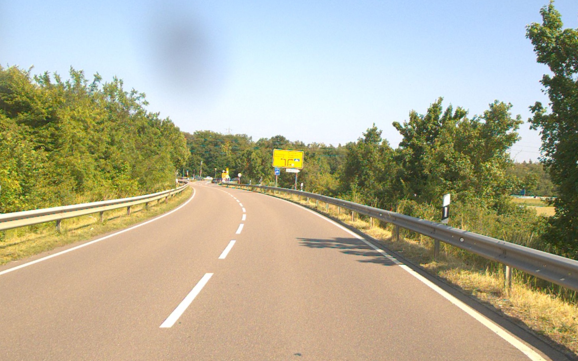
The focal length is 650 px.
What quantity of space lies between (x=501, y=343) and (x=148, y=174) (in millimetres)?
36219

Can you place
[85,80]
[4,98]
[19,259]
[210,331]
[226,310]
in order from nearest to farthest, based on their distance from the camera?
1. [210,331]
2. [226,310]
3. [19,259]
4. [4,98]
5. [85,80]

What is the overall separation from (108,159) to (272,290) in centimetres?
2618

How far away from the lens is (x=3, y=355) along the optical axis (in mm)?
5572

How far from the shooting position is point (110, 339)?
6.15m

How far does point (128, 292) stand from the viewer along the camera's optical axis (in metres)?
8.74

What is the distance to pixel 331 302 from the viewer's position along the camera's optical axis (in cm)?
815

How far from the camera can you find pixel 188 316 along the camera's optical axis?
24.1 feet

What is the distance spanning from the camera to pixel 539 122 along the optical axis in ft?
47.8

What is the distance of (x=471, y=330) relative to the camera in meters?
6.59

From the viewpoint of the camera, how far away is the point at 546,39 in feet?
42.5

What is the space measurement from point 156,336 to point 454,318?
3225 mm

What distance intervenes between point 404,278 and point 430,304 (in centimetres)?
215

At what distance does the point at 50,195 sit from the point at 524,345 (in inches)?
751

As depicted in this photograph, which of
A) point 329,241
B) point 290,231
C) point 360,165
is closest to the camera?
point 329,241

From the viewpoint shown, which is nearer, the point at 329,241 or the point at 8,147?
the point at 329,241

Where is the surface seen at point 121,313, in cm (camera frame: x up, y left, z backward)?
(-143, 190, -734)

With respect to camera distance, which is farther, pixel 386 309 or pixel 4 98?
pixel 4 98

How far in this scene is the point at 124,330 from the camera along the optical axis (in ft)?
21.4

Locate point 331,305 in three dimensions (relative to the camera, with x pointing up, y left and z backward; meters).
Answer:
(-1.45, -0.51, -7.82)

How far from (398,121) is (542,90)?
17.9m

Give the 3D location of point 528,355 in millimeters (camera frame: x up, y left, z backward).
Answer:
(-1471, -2109, -5652)

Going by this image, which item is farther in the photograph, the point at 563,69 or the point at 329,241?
the point at 329,241
